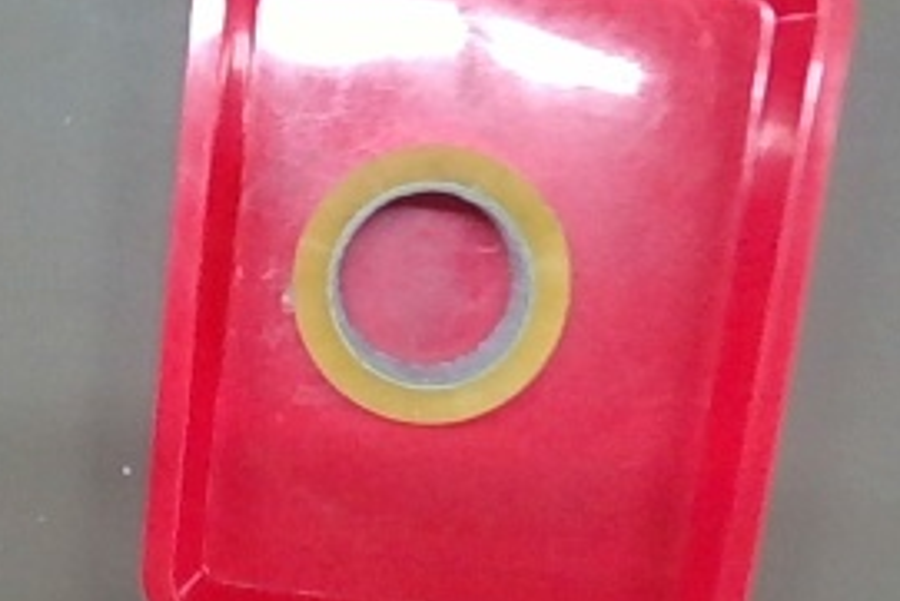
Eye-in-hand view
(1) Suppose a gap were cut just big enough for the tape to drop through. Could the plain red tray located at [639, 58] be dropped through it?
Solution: No
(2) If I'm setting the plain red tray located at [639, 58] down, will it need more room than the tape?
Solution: Yes
